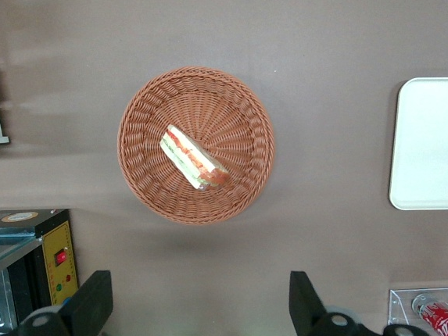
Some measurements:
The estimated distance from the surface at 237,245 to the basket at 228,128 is 25.2 cm.
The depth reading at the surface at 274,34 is 58.6 cm.
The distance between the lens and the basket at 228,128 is 60.0 cm.
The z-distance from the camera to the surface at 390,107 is 60.2 cm.
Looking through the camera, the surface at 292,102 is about 60.4 cm away.
